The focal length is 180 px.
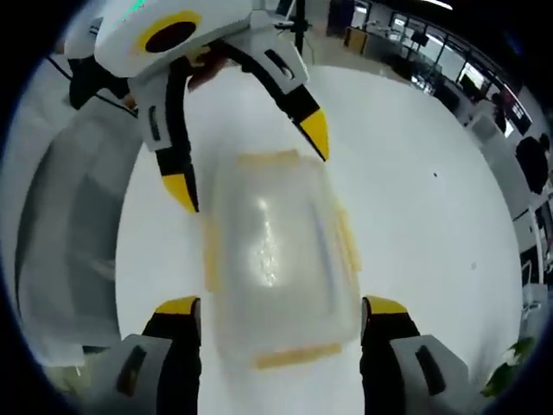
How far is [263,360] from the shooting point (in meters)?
0.152

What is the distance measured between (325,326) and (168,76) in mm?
263

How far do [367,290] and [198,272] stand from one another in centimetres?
20.2

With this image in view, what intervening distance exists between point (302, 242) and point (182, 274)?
0.490 feet

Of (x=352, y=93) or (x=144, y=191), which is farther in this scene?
(x=352, y=93)

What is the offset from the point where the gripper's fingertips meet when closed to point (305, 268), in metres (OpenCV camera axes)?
(0.019, 0.007, 0.071)

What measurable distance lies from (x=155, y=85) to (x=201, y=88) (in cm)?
39.9

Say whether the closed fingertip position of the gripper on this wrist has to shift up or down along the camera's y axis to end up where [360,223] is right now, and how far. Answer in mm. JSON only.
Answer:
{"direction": "up", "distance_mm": 42}

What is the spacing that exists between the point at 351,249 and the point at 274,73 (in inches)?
7.87

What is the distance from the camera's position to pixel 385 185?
9.97 inches

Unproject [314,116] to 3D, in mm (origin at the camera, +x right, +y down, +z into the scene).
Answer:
(25, -69, 116)

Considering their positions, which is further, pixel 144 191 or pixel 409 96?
pixel 409 96

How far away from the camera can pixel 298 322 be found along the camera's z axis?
173 millimetres

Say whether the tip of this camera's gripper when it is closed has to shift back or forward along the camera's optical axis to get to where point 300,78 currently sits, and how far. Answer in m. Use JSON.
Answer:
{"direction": "back", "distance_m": 0.031}

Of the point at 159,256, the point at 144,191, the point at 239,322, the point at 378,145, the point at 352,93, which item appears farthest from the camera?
the point at 352,93

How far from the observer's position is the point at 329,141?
285mm

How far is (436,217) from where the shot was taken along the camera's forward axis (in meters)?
0.234

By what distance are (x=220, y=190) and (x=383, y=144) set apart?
11.93 inches

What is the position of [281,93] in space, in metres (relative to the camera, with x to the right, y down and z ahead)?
(0.002, -0.079, 0.103)

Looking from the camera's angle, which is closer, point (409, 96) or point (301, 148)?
point (301, 148)

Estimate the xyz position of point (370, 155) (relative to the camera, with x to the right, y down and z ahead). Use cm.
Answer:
(15.9, -10.0, 27.9)

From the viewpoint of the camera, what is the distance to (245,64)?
88 mm

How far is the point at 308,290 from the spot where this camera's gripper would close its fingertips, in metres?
0.071

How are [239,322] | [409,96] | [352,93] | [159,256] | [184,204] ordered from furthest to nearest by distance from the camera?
[409,96] → [352,93] → [159,256] → [239,322] → [184,204]

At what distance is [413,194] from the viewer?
0.822 ft

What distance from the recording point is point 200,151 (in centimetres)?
26.7

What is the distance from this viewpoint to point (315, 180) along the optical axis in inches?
9.80
